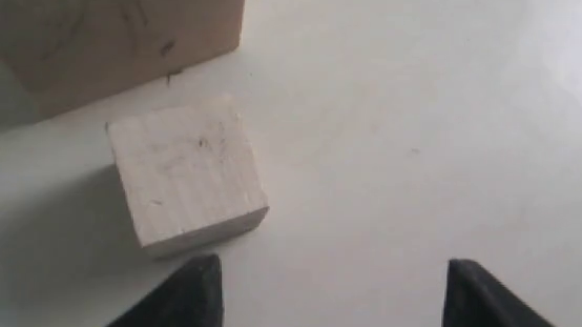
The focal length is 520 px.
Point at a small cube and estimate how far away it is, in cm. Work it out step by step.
Pixel: (185, 159)
Opposite edges: (125, 193), (253, 155)
Span in pixels = √((253 - 125)² + (193 - 155)²) = 134 px
True span ≈ 3.8 cm
Depth = focal length · true span / span in pixels = 520 · 3.8 / 134 = 14.7 cm
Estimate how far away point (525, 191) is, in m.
0.223
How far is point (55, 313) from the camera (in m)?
0.169
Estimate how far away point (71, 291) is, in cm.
17.2
